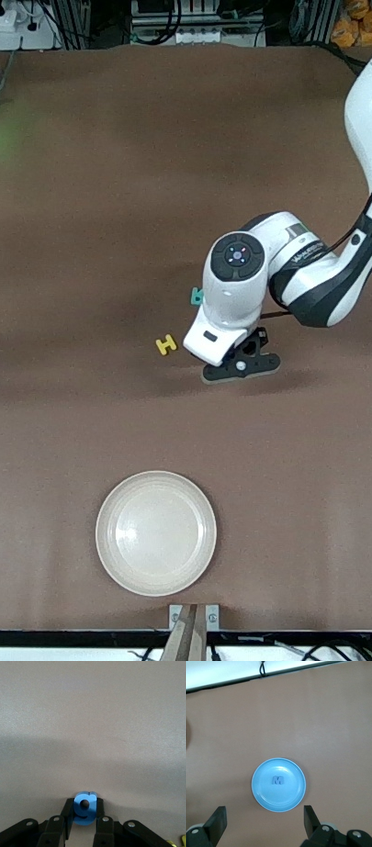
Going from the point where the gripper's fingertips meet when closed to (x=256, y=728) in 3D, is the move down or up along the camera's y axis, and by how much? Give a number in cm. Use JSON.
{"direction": "up", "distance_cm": 15.8}

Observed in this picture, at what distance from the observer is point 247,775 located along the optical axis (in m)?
0.58

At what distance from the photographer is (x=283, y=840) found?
564 mm

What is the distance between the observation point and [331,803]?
0.56 meters

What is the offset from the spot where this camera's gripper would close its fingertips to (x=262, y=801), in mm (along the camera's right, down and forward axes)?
(-48, 117, 391)

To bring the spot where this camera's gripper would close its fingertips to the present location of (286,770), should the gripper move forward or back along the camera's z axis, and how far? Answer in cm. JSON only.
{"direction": "forward", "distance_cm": 39.9}

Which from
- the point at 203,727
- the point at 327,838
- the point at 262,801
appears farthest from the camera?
the point at 203,727

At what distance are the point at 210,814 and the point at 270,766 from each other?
1.006 feet

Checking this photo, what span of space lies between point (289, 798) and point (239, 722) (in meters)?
0.35

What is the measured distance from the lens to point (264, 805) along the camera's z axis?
552 millimetres

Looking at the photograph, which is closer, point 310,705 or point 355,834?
point 355,834

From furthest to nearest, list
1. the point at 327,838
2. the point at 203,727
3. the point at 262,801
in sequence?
the point at 203,727 > the point at 262,801 > the point at 327,838

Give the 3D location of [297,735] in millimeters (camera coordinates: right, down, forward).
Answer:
(71, -68, 573)

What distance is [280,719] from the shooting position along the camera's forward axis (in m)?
0.58

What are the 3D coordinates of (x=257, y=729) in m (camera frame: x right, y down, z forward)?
(-0.084, -0.094, 0.581)

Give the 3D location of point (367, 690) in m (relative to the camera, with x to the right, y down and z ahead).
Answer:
(0.327, -0.235, 0.561)

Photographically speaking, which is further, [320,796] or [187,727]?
[187,727]

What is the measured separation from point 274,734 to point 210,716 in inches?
10.43

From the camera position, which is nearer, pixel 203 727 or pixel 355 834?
pixel 355 834

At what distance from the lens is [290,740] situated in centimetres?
57.4

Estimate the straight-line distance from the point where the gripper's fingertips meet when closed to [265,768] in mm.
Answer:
402

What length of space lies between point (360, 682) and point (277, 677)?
31.2cm

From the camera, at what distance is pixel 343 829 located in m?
0.55

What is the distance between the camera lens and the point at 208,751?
58.9 cm

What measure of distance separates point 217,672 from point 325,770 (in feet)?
1.89

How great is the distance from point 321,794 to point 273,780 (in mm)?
186

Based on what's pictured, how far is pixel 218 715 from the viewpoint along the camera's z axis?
0.59 metres
